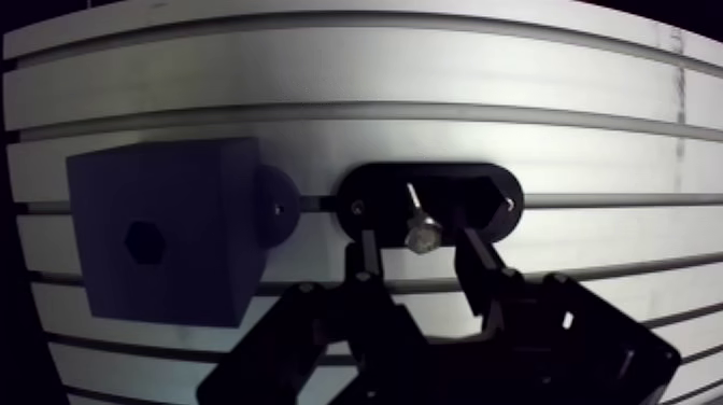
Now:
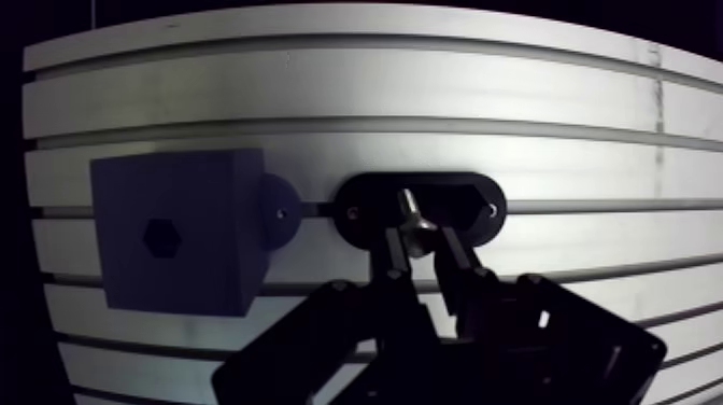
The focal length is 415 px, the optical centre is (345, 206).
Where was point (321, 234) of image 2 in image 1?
[322, 230]
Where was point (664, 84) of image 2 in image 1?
[686, 72]
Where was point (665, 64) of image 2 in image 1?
[688, 51]
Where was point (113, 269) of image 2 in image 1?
[94, 276]
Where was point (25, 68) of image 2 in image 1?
[5, 56]
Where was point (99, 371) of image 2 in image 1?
[91, 371]
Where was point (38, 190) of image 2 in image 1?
[21, 185]
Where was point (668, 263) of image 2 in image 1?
[684, 259]
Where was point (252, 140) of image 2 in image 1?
[246, 128]
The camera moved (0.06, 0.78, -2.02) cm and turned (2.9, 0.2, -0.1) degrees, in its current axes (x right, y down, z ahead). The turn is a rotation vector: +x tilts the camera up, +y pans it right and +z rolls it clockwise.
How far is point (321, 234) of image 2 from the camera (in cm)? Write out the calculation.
Match in image 1: (322, 230)
Lens distortion: small
Without the rotation = (322, 230) rotated by (-2.9, -0.2, 0.1) degrees = (320, 251)
Parallax in y = 251 - 234 = 17 px
Pixels from centre = 251 - 206 = 45 px
Depth = (focal length · move down - pixels from centre · move ahead) / parallax = (415 · 0.78 - 45 · (-2.02)) / 17 = (323.7 - (-90.9)) / 17 = 414.6 / 17 = 24.4 cm
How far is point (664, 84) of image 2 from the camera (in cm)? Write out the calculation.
Match in image 1: (686, 72)
Lens distortion: too large to triangulate
Estimated depth ≈ 23.3 cm
